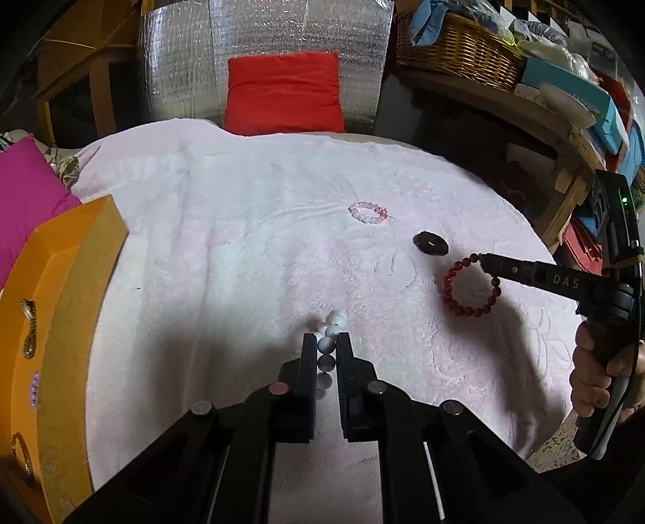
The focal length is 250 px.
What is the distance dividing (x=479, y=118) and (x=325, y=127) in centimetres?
62.3

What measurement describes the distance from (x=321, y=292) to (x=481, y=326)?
163 millimetres

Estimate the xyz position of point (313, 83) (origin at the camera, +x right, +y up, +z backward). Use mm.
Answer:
(-27, 663, -660)

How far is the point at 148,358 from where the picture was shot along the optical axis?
0.161 meters

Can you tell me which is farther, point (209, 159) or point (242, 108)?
point (242, 108)

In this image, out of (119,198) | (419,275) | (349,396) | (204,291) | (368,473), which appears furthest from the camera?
(119,198)

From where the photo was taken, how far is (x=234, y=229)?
10.38 inches

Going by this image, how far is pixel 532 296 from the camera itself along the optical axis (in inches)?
9.54

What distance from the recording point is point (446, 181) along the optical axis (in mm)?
425

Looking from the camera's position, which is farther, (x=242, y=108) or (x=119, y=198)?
(x=242, y=108)

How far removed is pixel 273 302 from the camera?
207mm

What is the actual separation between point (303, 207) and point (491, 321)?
0.256m

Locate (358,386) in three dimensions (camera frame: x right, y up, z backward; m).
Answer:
(0.013, -0.040, -0.082)

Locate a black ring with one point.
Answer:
(431, 242)

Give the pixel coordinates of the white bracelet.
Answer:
(332,323)

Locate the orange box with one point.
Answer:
(60,290)

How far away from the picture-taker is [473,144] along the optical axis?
74.6 centimetres

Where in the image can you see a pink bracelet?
(367, 213)

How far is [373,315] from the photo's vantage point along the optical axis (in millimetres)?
205

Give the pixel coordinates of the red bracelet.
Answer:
(472, 287)

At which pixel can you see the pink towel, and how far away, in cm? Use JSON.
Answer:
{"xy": [241, 242], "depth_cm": 25.1}

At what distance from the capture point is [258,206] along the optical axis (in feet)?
0.979

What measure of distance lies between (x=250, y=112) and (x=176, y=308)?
0.713 metres
